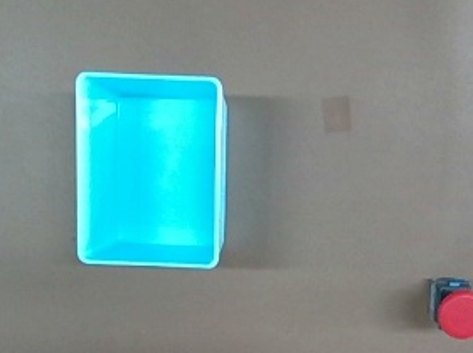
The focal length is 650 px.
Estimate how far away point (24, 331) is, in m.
0.579
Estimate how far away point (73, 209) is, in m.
0.565
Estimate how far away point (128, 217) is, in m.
0.564
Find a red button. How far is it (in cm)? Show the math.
Position in the image: (465, 310)
Edges: (462, 289), (462, 338)
Span in the image = 338 − 289 = 49 px
Real span ≈ 3.8 cm
Depth = focal length × real span / span in the image = 650 × 3.8 / 49 = 50.4 cm
